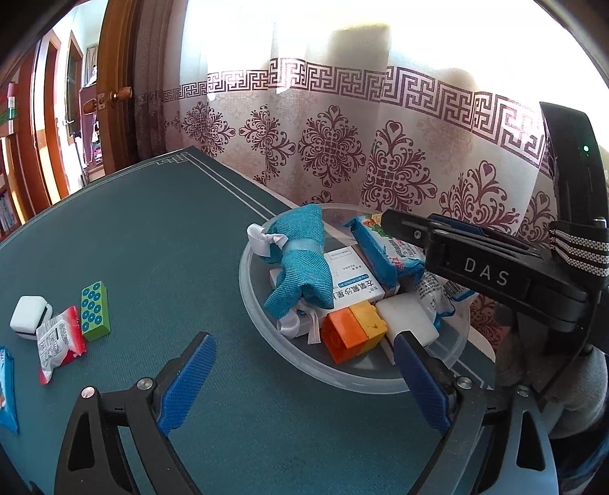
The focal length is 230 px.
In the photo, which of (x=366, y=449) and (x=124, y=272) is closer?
(x=366, y=449)

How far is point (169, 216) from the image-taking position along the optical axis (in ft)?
0.94

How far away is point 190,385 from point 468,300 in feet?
0.80

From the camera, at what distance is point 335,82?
278 mm

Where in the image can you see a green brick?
(95, 310)

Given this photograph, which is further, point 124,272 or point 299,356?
point 124,272

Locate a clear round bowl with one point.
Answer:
(290, 351)

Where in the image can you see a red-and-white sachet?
(60, 343)

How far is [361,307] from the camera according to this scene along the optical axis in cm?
17.8

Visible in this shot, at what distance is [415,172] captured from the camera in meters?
0.26

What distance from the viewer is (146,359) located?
14.8 centimetres

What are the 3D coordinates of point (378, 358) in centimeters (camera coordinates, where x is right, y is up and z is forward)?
(6.0, -7.6, 18.0)

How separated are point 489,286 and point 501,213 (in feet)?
0.48

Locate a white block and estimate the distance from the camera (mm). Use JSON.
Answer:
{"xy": [410, 318], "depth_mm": 179}

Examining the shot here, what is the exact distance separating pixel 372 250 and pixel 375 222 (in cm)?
3.7

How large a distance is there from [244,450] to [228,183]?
38.0 centimetres

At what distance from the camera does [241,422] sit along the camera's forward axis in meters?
0.13

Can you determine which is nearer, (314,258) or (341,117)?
(314,258)

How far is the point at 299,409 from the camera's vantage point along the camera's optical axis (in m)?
0.14

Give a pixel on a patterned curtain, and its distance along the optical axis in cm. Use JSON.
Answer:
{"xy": [361, 163], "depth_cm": 32.9}

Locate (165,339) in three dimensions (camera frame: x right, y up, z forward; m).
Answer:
(-0.119, -0.060, 0.165)

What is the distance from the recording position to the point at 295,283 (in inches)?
5.56

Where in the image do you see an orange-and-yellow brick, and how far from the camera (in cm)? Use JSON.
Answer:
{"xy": [353, 333], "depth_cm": 16.1}
